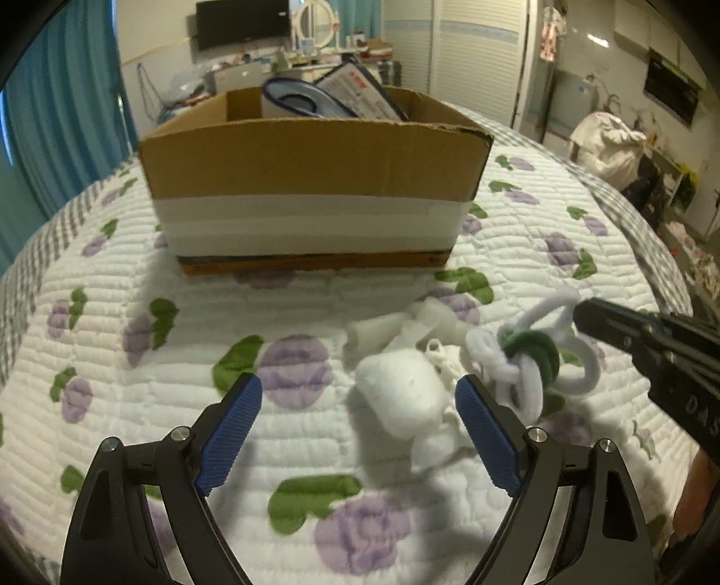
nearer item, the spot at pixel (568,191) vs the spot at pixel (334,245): the spot at pixel (334,245)
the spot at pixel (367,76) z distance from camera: 193 mm
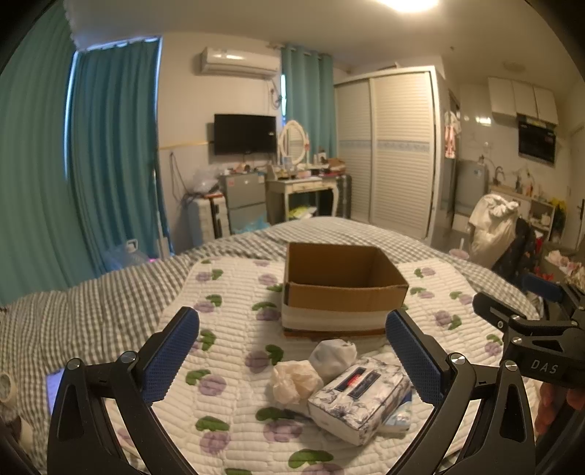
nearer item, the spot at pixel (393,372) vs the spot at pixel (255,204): the spot at pixel (393,372)
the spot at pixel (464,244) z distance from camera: 2226 mm
